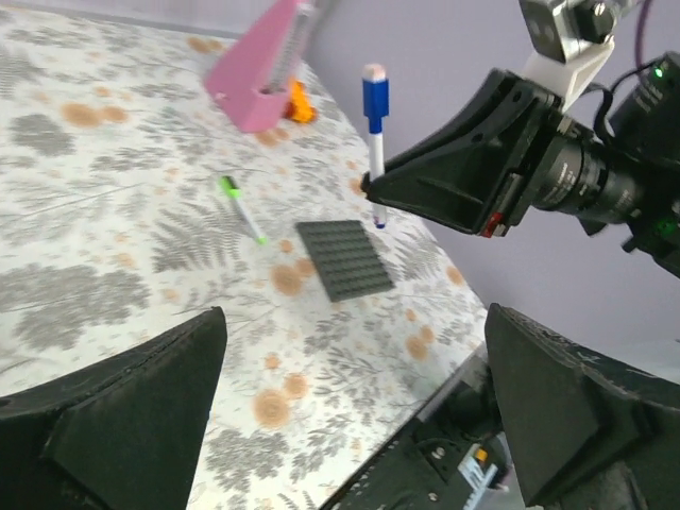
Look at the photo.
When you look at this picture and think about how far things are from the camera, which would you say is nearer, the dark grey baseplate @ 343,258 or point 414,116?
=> the dark grey baseplate @ 343,258
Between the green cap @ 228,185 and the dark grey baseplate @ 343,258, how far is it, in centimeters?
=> about 19.1 cm
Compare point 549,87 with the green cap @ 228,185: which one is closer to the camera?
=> point 549,87
